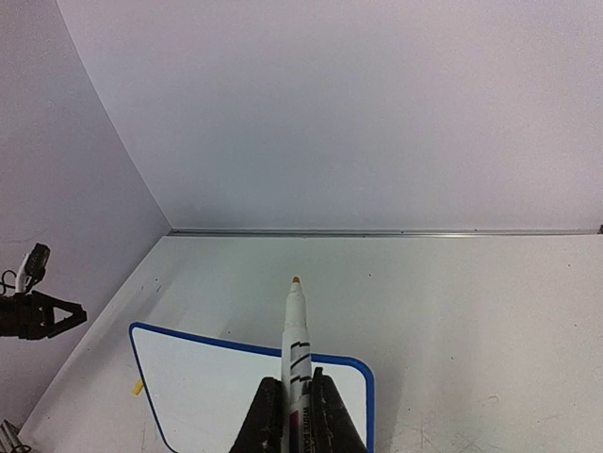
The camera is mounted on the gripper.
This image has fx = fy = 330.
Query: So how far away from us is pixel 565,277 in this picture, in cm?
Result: About 39.8 centimeters.
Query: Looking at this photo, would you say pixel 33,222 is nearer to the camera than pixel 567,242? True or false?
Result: False.
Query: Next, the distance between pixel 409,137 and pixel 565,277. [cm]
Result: About 36.1 centimeters.
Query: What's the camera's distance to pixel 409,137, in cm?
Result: About 51.4 centimeters.
